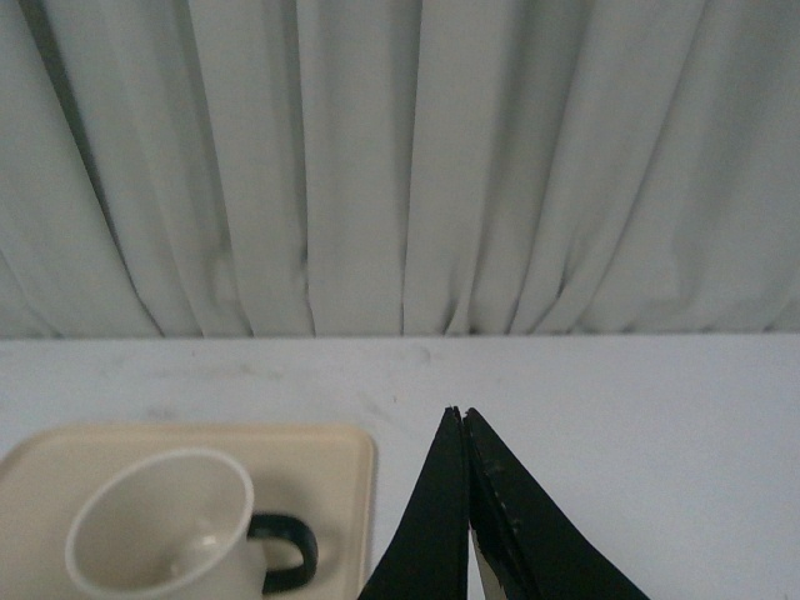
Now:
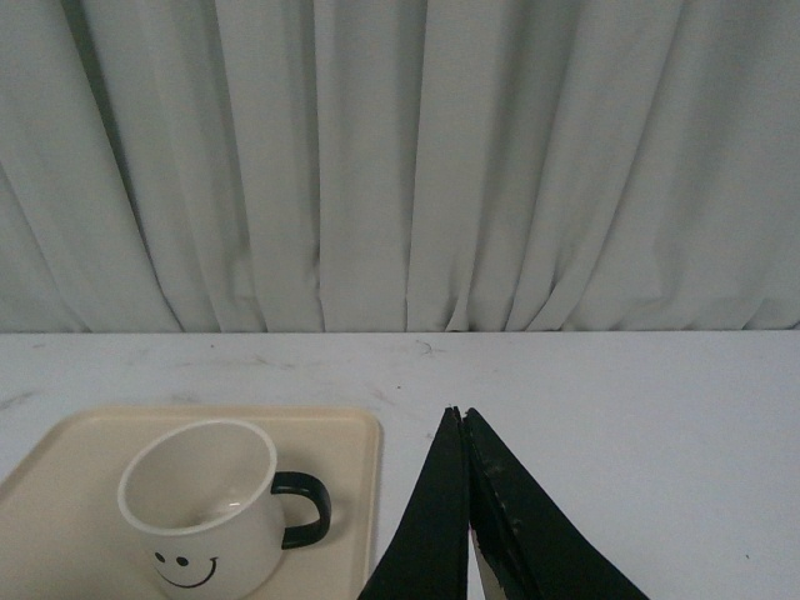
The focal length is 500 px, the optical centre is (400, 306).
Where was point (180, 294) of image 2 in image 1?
[157, 297]
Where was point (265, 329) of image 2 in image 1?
[251, 334]
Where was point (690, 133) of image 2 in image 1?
[717, 119]
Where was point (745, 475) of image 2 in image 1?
[778, 500]
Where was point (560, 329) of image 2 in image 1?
[569, 332]
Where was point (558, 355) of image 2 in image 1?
[566, 362]
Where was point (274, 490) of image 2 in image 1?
[251, 534]
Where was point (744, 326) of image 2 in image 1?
[766, 329]
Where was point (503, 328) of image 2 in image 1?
[507, 330]
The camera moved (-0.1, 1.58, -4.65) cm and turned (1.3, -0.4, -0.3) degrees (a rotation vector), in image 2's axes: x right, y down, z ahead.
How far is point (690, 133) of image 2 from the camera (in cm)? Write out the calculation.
Match in image 1: (717, 119)
Lens distortion: small
With the camera's turn undone = (717, 119) rotated by (-1.3, 0.4, 0.3) degrees = (720, 133)
Parallax in x = 720 - 690 = 30 px
Pixels from centre = 720 - 400 = 320 px
Depth = (focal length * move right - pixels from centre * move ahead) / parallax = (500 * (-0.1) - 320 * (-4.65)) / 30 = (-50 - (-1488)) / 30 = 1438 / 30 = 47.9 cm
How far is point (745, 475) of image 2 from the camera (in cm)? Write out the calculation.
Match in image 1: (778, 500)
Lens distortion: small
With the camera's turn undone = (778, 500) rotated by (-1.3, 0.4, 0.3) degrees = (786, 516)
Parallax in x = 786 - 745 = 41 px
Pixels from centre = 786 - 400 = 386 px
Depth = (focal length * move right - pixels from centre * move ahead) / parallax = (500 * (-0.1) - 386 * (-4.65)) / 41 = (-50 - (-1794.9)) / 41 = 1744.9 / 41 = 42.6 cm
